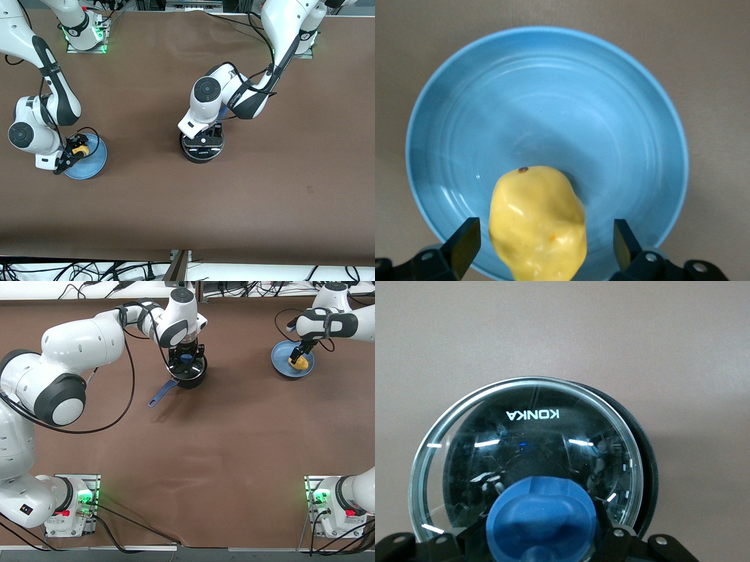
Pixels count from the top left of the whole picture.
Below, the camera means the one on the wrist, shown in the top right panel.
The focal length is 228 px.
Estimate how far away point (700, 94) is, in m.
0.163
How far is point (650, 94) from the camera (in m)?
0.151
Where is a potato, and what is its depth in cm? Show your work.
Location: (538, 223)
Opposite edges: (489, 223), (585, 223)
Apparent size = 585 − 489 = 96 px
Physical size ≈ 6.1 cm
Depth = focal length × physical size ÷ apparent size = 228 × 6.1 ÷ 96 = 14.5 cm
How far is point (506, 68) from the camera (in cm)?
15.7
